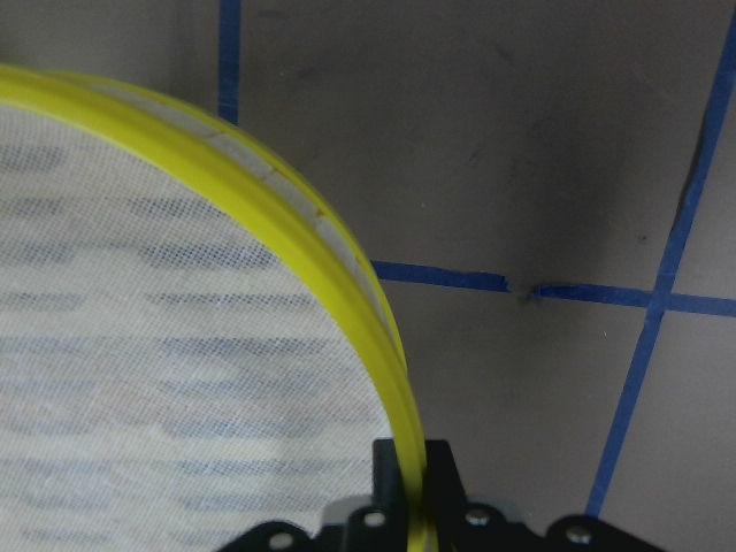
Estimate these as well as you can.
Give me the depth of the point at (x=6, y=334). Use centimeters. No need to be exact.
15
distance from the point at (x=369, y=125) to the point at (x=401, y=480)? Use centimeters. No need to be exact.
18
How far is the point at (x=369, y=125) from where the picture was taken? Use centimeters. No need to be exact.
26
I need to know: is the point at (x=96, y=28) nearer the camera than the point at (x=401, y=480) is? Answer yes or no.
no
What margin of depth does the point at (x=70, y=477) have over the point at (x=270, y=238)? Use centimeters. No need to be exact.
5
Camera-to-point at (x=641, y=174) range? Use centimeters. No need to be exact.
27
